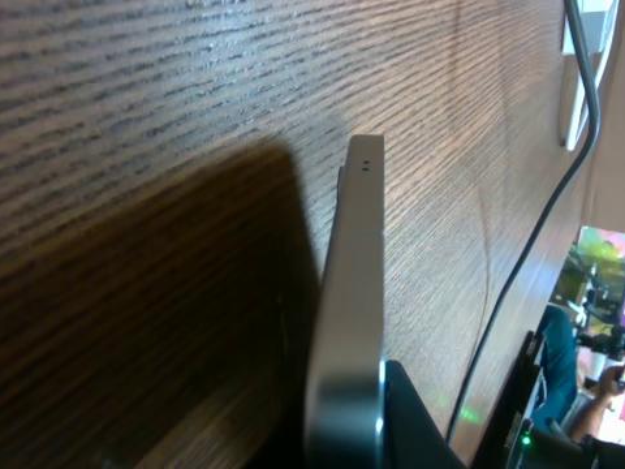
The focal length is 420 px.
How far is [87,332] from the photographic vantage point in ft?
0.23

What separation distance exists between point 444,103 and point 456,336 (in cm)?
14.2

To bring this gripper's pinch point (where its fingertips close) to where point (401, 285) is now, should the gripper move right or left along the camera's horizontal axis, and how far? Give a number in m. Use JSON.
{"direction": "right", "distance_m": 0.026}

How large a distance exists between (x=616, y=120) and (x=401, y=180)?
0.71m

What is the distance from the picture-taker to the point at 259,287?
0.321 feet

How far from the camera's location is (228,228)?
0.09 meters

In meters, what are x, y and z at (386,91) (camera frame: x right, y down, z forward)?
(0.021, -0.041, 0.121)

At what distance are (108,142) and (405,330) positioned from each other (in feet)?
0.46

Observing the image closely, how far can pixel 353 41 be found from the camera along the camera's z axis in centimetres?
10.4

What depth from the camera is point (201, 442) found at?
0.10m

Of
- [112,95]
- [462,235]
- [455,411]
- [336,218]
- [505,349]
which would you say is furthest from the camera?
[505,349]

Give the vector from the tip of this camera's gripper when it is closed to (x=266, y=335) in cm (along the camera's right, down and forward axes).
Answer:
(-1.9, -1.0, 0.9)

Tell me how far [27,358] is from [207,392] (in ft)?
0.12

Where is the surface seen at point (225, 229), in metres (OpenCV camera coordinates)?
(-0.017, -0.001, 0.086)

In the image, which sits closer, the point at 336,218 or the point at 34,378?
the point at 34,378

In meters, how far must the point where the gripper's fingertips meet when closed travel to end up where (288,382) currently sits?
0.03

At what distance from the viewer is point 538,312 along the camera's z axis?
1.765ft

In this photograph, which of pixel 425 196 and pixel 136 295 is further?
pixel 425 196

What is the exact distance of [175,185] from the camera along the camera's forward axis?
0.247 feet

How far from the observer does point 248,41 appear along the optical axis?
0.263 ft

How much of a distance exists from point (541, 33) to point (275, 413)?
0.828 ft

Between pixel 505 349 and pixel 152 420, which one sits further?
pixel 505 349

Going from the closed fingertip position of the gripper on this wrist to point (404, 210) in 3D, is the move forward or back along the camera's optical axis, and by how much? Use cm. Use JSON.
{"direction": "forward", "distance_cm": 5.3}

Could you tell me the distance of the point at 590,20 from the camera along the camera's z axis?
0.854ft

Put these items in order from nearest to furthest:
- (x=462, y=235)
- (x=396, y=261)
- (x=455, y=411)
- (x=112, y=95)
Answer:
(x=112, y=95), (x=396, y=261), (x=462, y=235), (x=455, y=411)

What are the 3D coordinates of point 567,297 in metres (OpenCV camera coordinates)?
(1.273, 0.317, 1.991)
